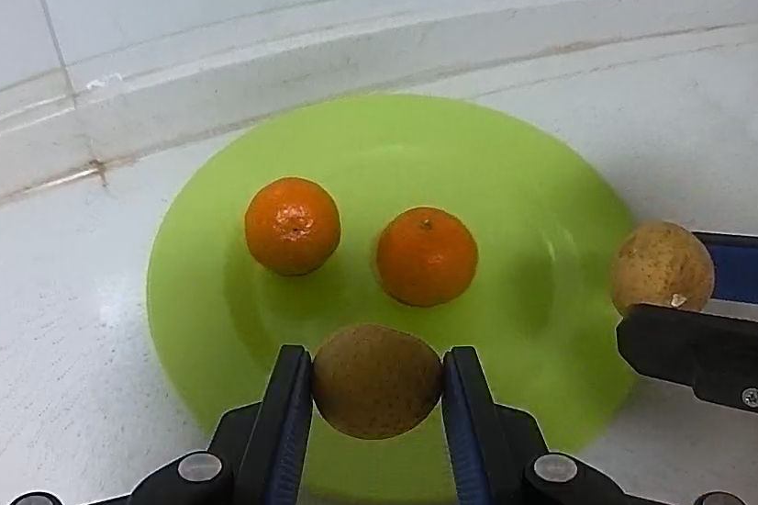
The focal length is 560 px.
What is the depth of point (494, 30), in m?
0.354
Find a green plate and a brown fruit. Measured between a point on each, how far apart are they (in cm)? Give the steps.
Green plate: pixel (538, 315), depth ≈ 22.6 cm
Brown fruit: pixel (374, 376), depth ≈ 10.7 cm
Difference across the image ≈ 6.9 cm
Depth difference = 22.6 - 10.7 = 11.9 cm
Total distance = √(difference across the image² + depth difference²) = √(6.9² + 11.9²) = 13.8 cm
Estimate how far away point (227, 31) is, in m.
0.294
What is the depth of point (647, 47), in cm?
40.6
